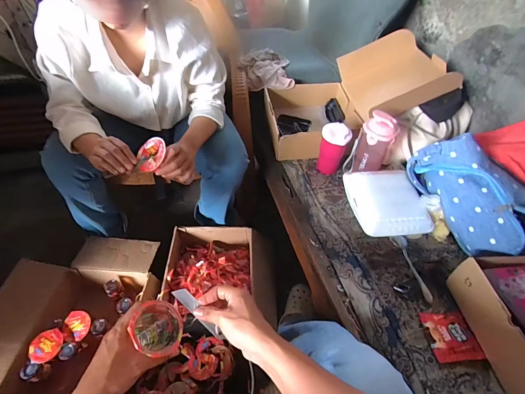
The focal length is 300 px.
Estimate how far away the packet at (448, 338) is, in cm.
56.0
